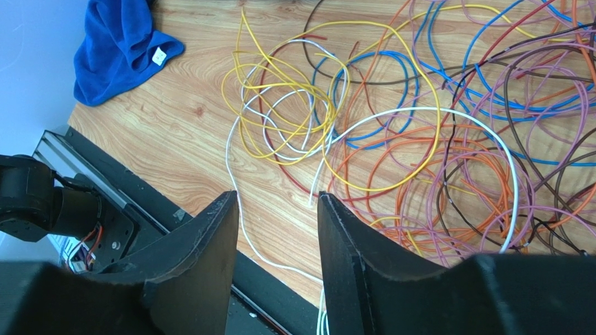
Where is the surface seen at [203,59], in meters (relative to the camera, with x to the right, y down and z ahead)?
(-0.130, -0.149, 0.482)

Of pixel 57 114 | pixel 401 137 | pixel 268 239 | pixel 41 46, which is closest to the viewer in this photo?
pixel 401 137

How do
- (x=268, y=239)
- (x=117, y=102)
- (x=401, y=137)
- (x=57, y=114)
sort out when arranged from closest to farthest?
(x=401, y=137), (x=268, y=239), (x=117, y=102), (x=57, y=114)

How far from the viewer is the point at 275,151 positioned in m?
0.371

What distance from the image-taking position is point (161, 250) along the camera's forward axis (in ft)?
0.279

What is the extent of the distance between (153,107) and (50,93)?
31.4 cm

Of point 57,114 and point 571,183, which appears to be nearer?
point 571,183

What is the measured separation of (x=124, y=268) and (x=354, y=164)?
268mm

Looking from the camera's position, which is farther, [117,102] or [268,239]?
[117,102]

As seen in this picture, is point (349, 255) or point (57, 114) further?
point (57, 114)

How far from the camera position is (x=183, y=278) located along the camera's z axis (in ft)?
0.213

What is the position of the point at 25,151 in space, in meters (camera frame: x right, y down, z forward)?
(-0.538, -0.030, 0.669)

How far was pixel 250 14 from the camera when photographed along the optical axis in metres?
0.458

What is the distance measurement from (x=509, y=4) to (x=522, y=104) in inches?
3.53

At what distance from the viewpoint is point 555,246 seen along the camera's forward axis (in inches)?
9.21

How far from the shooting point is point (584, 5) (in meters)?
0.266

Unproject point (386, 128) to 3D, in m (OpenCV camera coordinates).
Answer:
(0.077, -0.034, 0.314)

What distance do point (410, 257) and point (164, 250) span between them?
57mm

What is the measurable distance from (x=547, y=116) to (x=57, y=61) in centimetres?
76.7

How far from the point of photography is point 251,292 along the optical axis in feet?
1.136

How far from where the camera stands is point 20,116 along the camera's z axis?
0.641 meters

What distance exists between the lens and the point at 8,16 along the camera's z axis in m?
0.575

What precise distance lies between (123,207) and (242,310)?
0.812ft
